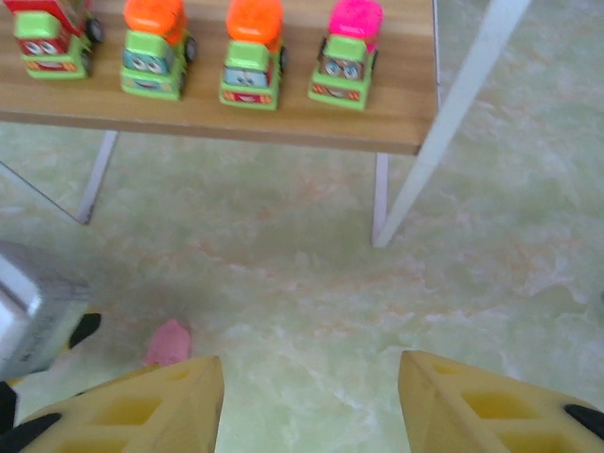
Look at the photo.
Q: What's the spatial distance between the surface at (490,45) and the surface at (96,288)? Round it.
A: 34 cm
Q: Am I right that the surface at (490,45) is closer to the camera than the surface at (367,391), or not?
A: yes
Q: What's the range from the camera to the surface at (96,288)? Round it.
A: 32 cm
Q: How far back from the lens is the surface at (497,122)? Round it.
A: 39 cm
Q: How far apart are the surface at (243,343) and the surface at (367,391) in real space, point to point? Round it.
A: 11 cm
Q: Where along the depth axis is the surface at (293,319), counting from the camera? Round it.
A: 32 cm
